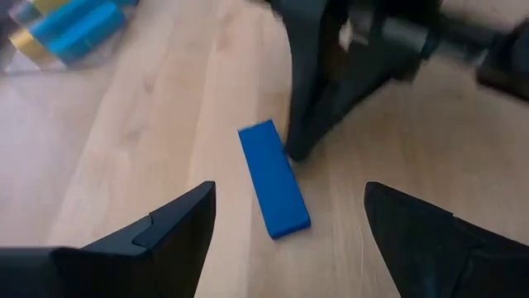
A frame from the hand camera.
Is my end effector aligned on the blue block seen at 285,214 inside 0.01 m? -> No.
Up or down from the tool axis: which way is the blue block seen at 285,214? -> Down.
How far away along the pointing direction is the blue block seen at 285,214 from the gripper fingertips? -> Roughly 0.030 m.
